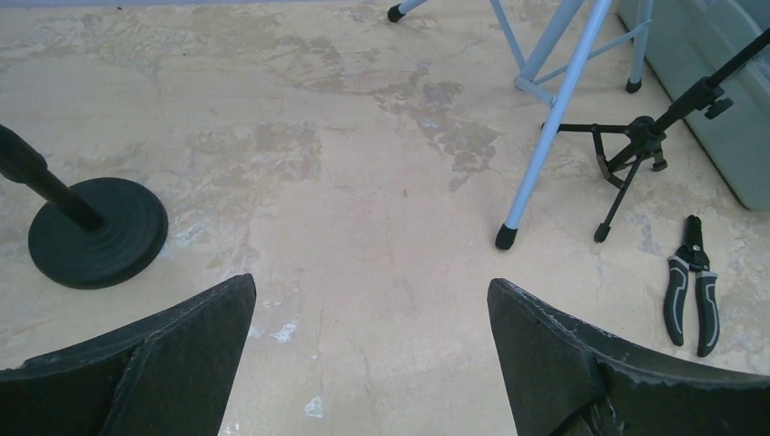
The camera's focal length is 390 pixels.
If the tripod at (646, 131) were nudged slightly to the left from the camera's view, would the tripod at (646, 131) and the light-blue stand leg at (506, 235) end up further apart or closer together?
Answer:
closer together
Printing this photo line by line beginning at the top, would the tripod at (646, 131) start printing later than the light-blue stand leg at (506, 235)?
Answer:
no
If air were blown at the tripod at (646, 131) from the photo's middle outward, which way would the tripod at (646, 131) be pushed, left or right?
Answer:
right
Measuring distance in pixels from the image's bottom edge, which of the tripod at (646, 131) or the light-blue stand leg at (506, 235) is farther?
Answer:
the tripod
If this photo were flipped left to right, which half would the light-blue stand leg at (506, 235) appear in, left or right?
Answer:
left
